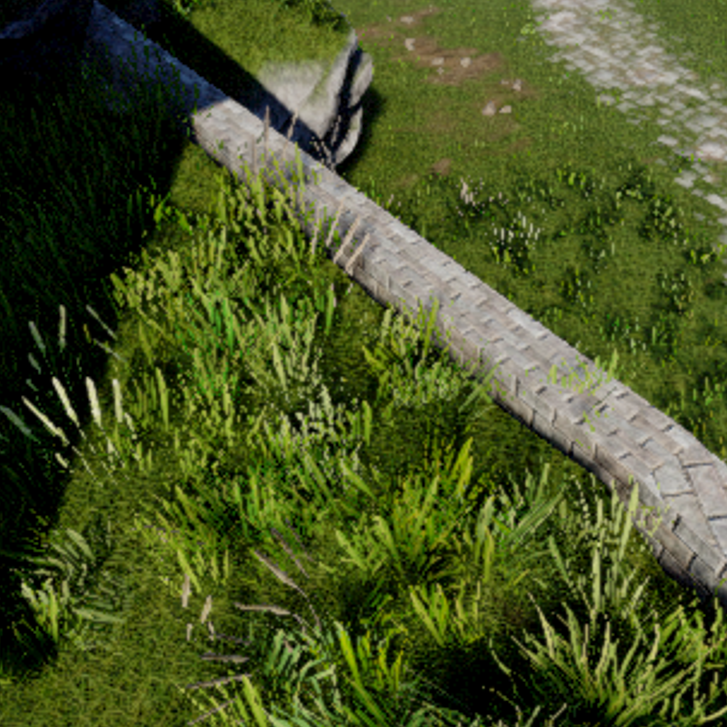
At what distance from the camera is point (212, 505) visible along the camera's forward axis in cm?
442

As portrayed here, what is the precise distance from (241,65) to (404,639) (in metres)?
11.0

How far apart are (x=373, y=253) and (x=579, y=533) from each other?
10.00 feet

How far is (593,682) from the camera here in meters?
3.65

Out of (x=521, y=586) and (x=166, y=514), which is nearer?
(x=521, y=586)

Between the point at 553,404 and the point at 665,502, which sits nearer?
the point at 665,502

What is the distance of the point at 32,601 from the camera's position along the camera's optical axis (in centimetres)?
423

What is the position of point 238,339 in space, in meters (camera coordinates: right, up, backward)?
(-0.90, 0.15, -5.51)

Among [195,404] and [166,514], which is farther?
[195,404]

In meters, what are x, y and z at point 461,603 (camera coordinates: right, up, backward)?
(0.54, -1.35, -4.17)

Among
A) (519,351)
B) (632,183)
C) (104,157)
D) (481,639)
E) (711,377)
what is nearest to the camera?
(481,639)

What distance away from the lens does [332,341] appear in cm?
600

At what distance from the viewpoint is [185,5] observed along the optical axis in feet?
45.9

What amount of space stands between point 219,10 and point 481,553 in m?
12.2

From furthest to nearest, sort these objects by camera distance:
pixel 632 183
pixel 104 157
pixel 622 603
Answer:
pixel 632 183 → pixel 104 157 → pixel 622 603

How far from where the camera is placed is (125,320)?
611cm

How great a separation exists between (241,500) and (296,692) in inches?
49.4

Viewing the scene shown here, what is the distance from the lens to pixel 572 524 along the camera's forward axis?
4.56 meters

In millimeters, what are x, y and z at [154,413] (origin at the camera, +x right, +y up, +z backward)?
(-1480, -376, -5366)

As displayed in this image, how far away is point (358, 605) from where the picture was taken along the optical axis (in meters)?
4.21

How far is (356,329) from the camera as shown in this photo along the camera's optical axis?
6.08 metres

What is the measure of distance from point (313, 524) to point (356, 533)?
299mm

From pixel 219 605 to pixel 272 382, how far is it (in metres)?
1.76
